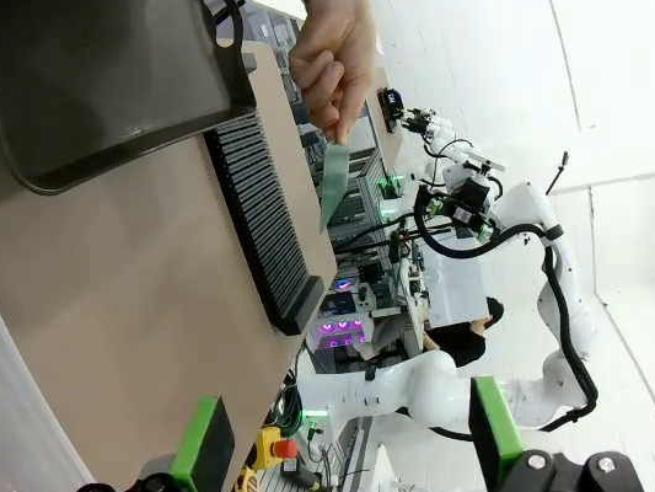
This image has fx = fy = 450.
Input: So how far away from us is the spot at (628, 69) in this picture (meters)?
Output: Approximately 3.451m.
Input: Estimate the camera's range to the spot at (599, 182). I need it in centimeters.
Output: Maybe 401.2cm.
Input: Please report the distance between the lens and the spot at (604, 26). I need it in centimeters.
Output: I'd say 335.4cm.
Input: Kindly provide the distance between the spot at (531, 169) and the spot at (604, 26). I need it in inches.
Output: 66.5in
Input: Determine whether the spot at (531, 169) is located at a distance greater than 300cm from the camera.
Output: yes
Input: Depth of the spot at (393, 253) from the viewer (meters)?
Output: 2.746m from the camera.
